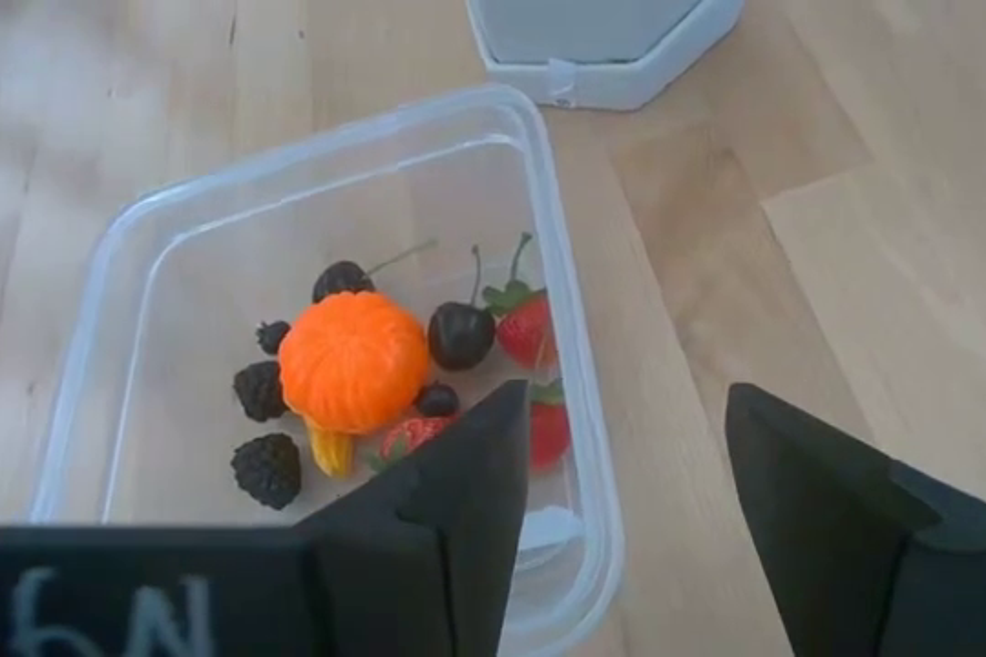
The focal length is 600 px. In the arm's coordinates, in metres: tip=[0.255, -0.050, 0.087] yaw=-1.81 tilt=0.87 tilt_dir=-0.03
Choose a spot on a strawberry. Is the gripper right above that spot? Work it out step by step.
Strawberry: at (546, 409)
Spot straight below the gripper: (677, 522)
Gap right in the image ≈ -0.038 m
Gap up in the image ≈ 0.034 m
Image right, in the arm's axes = (cos(yaw), sin(yaw)) = (cos(-1.81), sin(-1.81)) = (-0.237, -0.972)
Image up, in the arm's axes = (-sin(yaw), cos(yaw)) = (0.972, -0.237)
Move = gap right * image right + gap up * image up = -0.038 * (-0.237, -0.972) + 0.034 * (0.972, -0.237) = (0.042, 0.029) m
Target = tip + move = (0.255, -0.050) + (0.042, 0.029) = (0.297, -0.021) m
Length of the move = sqrt(0.042^2 + 0.029^2) = 0.051 m
Lined up (within 0.02 m)? 0.051 >= 0.02, so no
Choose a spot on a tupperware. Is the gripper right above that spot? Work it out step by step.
Tupperware: at (433, 172)
Spot straight below the gripper: (677, 522)
Gap right in the image ≈ -0.069 m
Gap up in the image ≈ 0.111 m
Image right, in the arm's axes = (cos(yaw), sin(yaw)) = (cos(-1.81), sin(-1.81)) = (-0.237, -0.972)
Image up, in the arm's axes = (-sin(yaw), cos(yaw)) = (0.972, -0.237)
Move = gap right * image right + gap up * image up = -0.069 * (-0.237, -0.972) + 0.111 * (0.972, -0.237) = (0.124, 0.041) m
Target = tip + move = (0.255, -0.050) + (0.124, 0.041) = (0.379, -0.009) m
Length of the move = sqrt(0.124^2 + 0.041^2) = 0.131 m
Lined up (within 0.02 m)? 0.131 >= 0.02, so no
